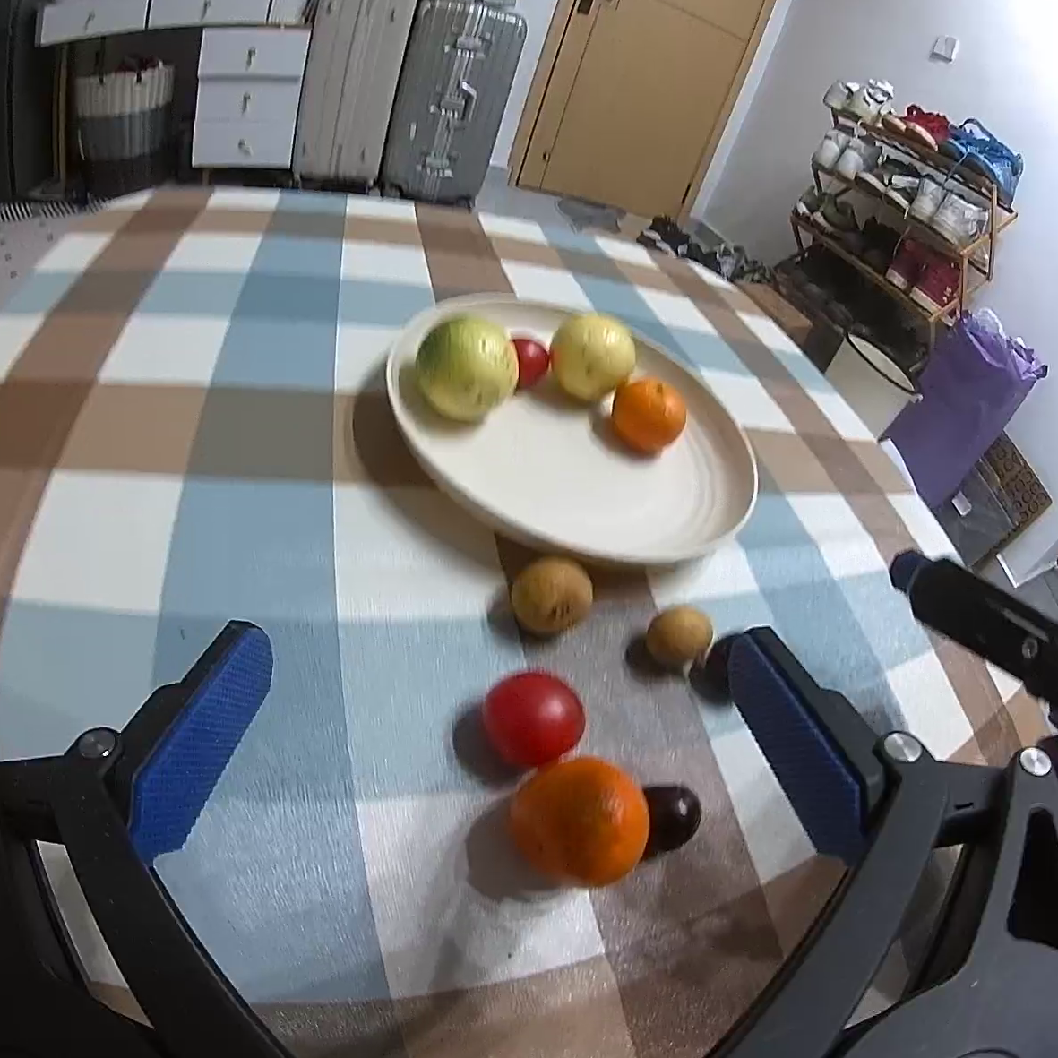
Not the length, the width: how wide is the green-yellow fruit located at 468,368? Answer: 0.047 meters
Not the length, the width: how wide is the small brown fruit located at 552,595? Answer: 0.029 meters
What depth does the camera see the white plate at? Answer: 0.263 meters
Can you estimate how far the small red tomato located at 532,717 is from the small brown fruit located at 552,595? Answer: 0.048 meters
